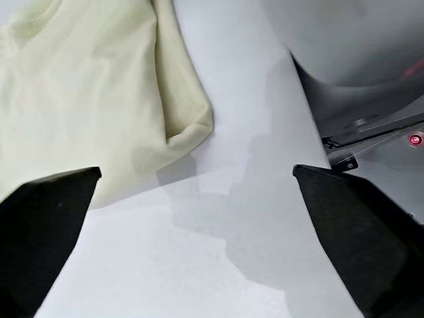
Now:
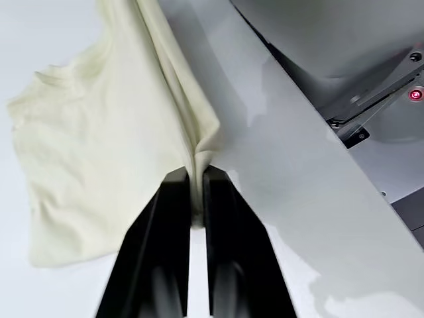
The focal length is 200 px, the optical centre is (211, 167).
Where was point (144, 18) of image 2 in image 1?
out of view
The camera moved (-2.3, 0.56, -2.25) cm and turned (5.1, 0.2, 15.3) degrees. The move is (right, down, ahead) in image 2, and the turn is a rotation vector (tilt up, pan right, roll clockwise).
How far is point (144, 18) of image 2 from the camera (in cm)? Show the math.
Match in image 1: out of view, so can't triangulate
Estimated depth ≈ 12.7 cm
